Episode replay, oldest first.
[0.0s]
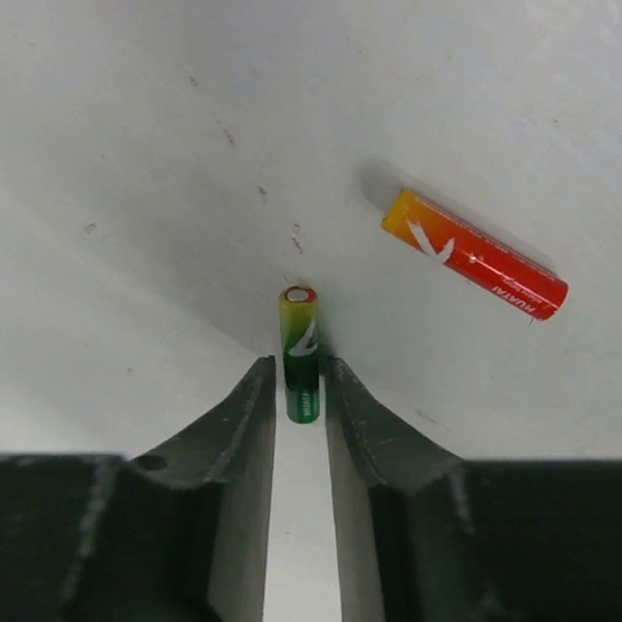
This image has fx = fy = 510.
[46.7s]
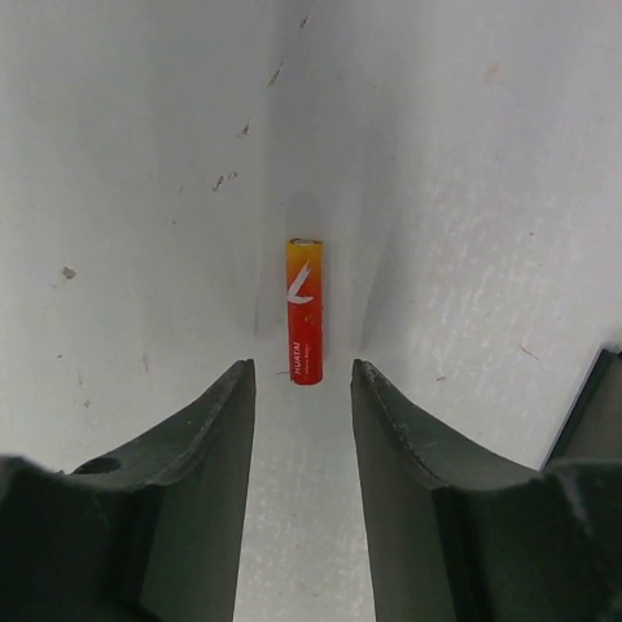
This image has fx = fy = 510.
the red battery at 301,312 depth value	5.6 inches
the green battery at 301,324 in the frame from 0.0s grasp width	0.4 inches
